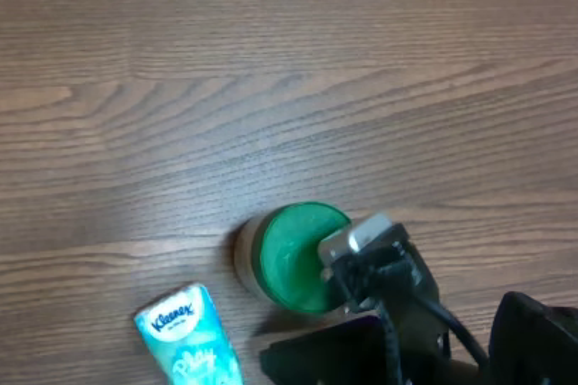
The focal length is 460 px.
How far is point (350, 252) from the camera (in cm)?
23.0
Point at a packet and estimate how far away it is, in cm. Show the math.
Pixel: (179, 324)
Edge pixels: (159, 363), (225, 332)
Size in the image = √((225 - 159)² + (363 - 332)²) = 73 px
Real size ≈ 4.6 cm
Depth = focal length × real size / size in the image = 460 × 4.6 / 73 = 29.0 cm
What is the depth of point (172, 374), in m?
0.295
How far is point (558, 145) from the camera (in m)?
0.410
